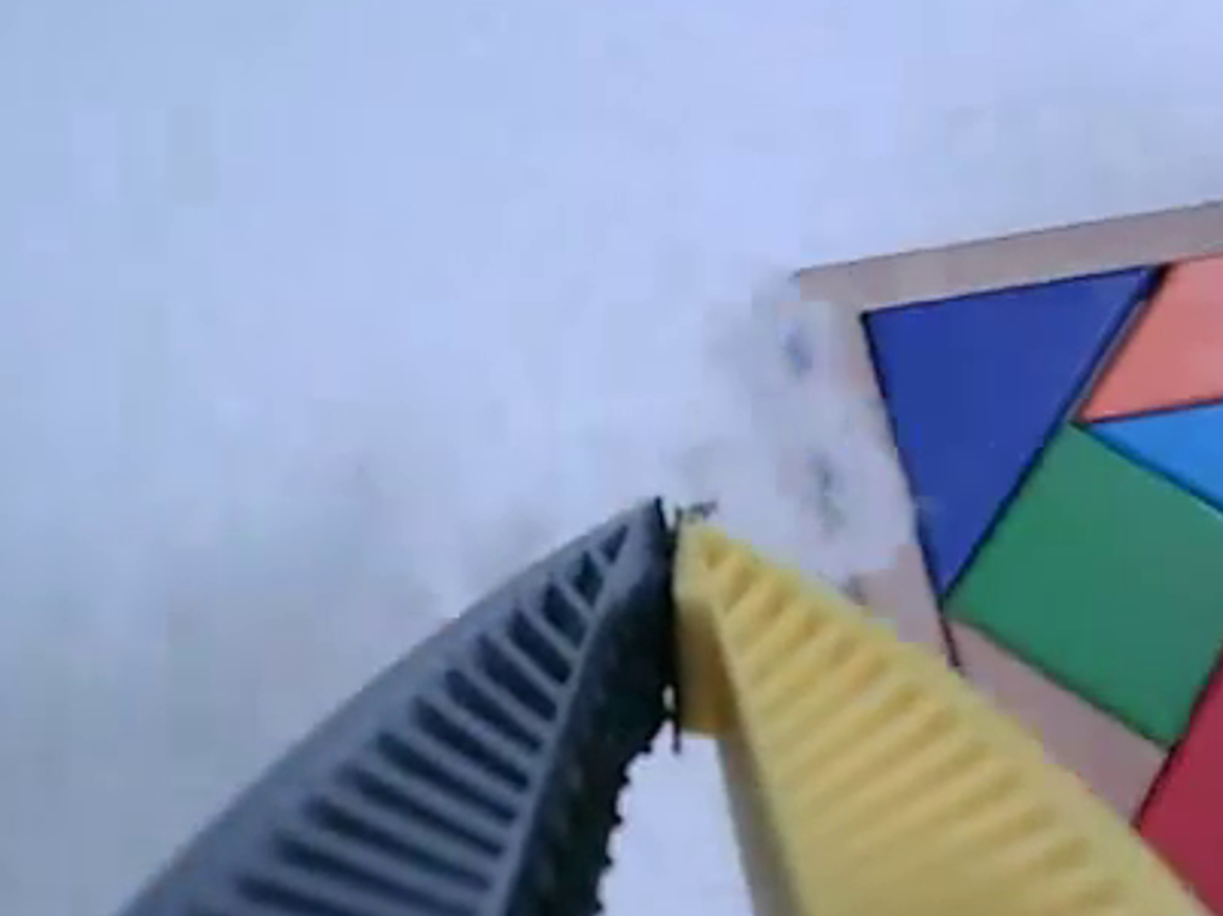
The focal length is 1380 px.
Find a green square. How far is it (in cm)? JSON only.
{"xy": [1111, 576], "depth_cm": 19.5}
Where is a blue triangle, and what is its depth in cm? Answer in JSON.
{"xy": [984, 375], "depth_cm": 20.8}
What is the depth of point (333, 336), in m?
0.215
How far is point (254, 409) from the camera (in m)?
0.210
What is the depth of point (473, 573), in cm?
19.9
